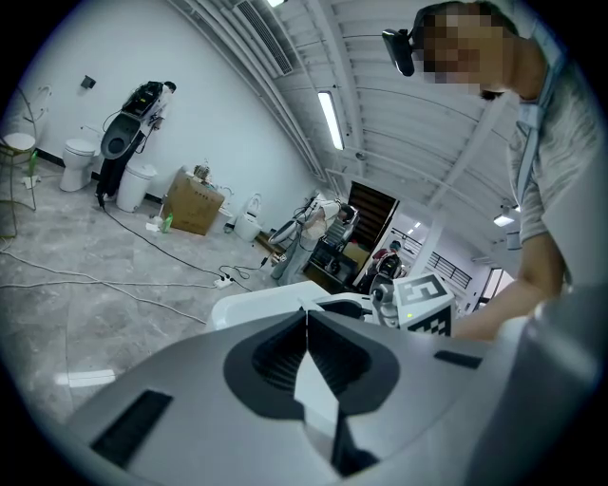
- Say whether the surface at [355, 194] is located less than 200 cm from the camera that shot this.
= Nope.
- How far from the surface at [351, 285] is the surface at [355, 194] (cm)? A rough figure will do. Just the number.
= 248
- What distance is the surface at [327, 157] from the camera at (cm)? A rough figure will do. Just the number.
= 341
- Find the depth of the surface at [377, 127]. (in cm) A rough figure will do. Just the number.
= 175
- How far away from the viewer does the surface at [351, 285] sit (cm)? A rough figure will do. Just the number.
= 297
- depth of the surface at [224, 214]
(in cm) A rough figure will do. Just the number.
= 208
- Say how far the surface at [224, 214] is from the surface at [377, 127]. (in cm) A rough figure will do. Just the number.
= 279
